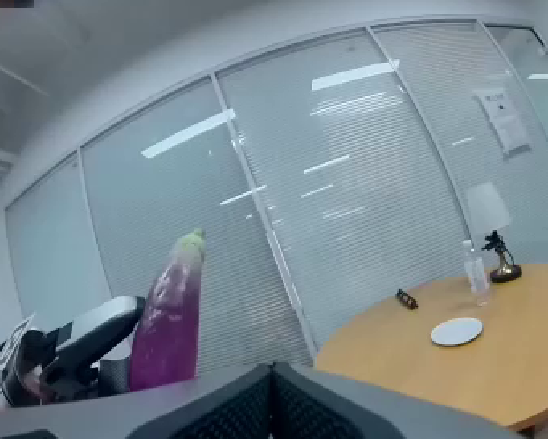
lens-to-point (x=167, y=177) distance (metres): 1.40
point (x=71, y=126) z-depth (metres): 1.57
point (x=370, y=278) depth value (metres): 1.21
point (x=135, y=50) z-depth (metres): 1.59
